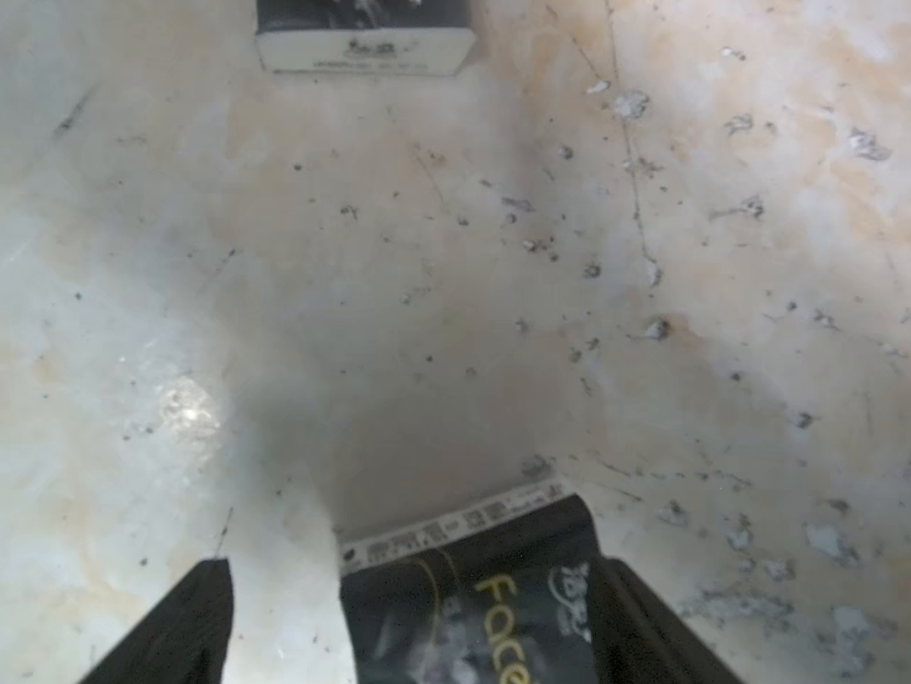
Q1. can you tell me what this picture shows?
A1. a gripper's dark fingers are on either side of a black packet with gold lettering on a worn, chipped, pale marbled surface, with part of another black and white item at the top edge.

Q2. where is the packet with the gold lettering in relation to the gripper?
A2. it's between the gripper's two dark fingers.

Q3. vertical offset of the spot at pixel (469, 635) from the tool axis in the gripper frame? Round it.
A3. Down by 2 centimeters.

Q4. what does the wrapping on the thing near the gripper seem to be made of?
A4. shiny plastic film

